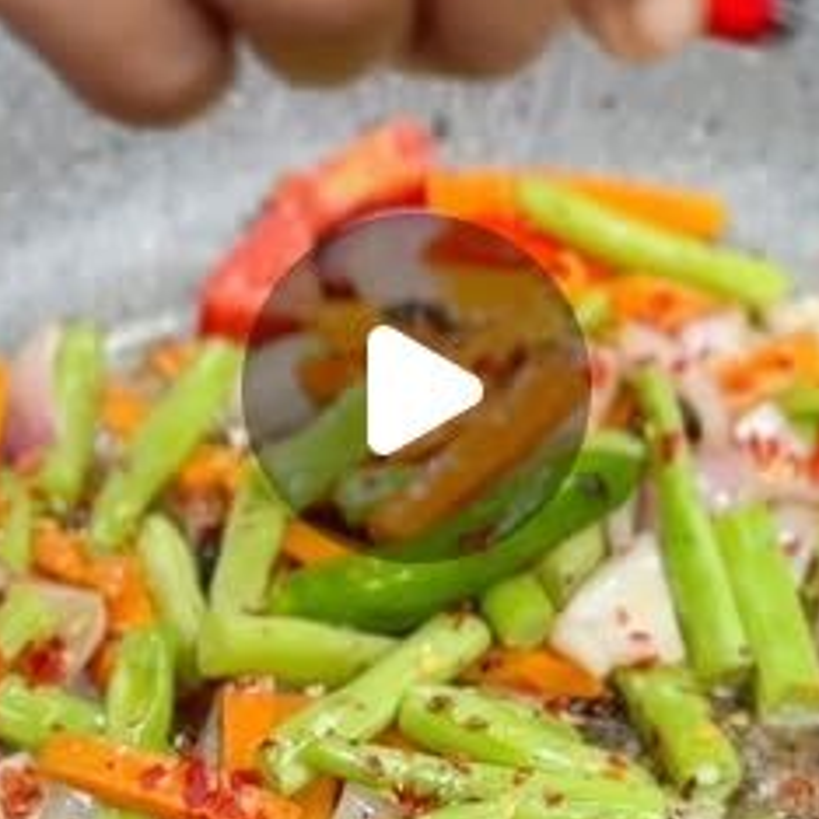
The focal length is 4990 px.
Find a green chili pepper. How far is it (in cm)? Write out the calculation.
Pixel: (470, 572)
Endpoints: (281, 610), (638, 477)
Apparent span = √((638 − 281)² + (610 − 477)²) = 381 px
Physical span ≈ 6.1 cm
Distance from the camera = focal length × physical span ÷ apparent span = 4990 × 6.1 ÷ 381 = 79.9 cm
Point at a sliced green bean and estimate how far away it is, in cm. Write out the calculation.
Pixel: (691, 544)
Endpoints: (649, 372), (726, 684)
Apparent span = √((726 − 649)² + (684 − 372)²) = 321 px
Physical span ≈ 5.1 cm
Distance from the camera = focal length × physical span ÷ apparent span = 4990 × 5.1 ÷ 321 = 79.3 cm
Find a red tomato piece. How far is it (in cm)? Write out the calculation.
Pixel: (313, 218)
Endpoints: (201, 316), (421, 127)
Apparent span = √((421 − 201)² + (316 − 127)²) = 290 px
Physical span ≈ 5.1 cm
Distance from the camera = focal length × physical span ÷ apparent span = 4990 × 5.1 ÷ 290 = 87.8 cm
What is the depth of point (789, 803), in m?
0.78
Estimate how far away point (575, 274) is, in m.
0.87
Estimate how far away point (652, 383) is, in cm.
83.1
